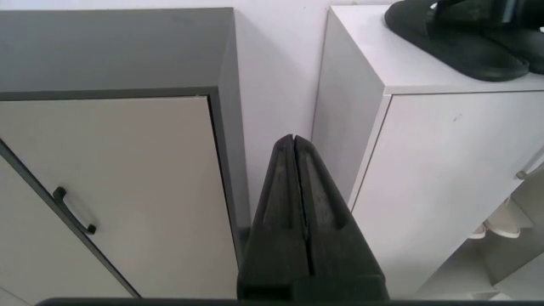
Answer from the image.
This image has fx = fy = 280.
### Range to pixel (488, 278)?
28in

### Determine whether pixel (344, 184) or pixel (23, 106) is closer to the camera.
pixel (23, 106)

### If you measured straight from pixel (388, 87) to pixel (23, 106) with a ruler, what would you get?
14in

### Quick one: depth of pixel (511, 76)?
10in

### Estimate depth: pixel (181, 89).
10in

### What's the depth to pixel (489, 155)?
13in

